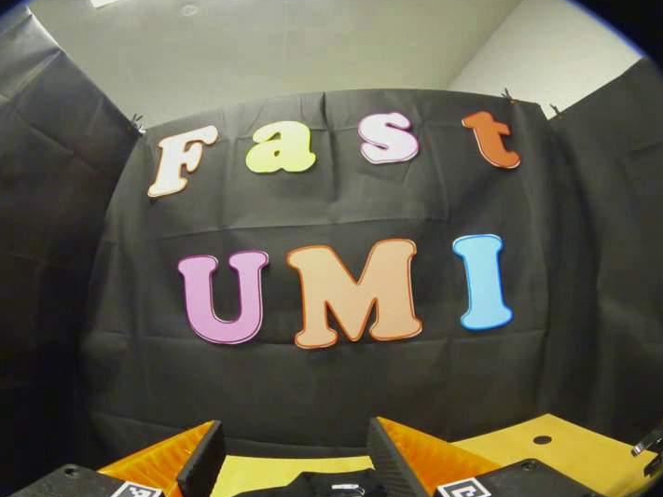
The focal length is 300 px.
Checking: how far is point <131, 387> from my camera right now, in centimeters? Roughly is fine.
71 centimeters.

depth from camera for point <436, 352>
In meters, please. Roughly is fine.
Close to 0.69 meters.

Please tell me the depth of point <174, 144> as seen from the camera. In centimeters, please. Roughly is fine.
105 centimeters or so.

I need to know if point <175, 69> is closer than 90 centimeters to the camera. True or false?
False

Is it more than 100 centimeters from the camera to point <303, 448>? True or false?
False

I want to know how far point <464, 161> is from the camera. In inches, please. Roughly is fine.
I'd estimate 32 inches.

